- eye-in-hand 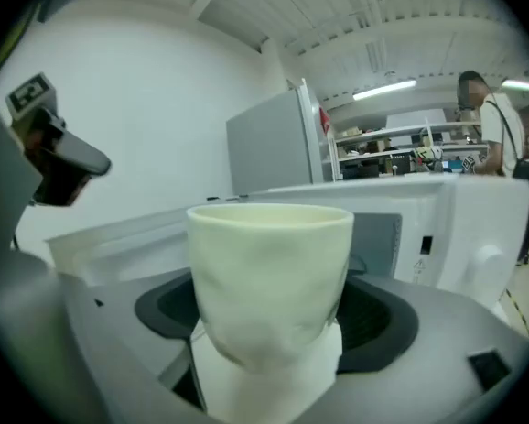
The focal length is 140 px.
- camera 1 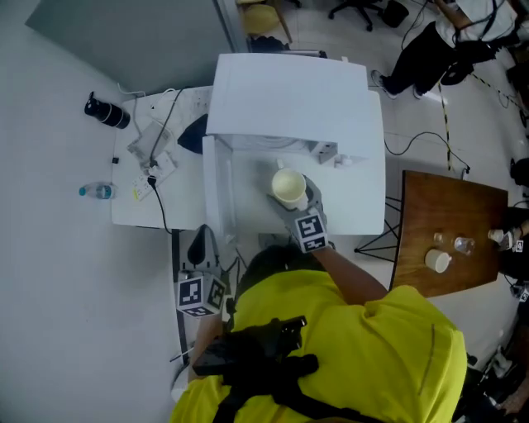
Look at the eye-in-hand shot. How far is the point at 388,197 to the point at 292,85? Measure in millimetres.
1659 mm
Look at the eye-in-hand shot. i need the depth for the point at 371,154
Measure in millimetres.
1992 mm
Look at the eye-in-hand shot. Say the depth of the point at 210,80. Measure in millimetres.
752 mm
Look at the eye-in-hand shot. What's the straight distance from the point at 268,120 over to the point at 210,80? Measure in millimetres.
682 mm
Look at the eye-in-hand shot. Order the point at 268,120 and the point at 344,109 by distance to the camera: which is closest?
the point at 268,120
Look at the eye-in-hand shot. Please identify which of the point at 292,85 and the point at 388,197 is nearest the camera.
the point at 388,197
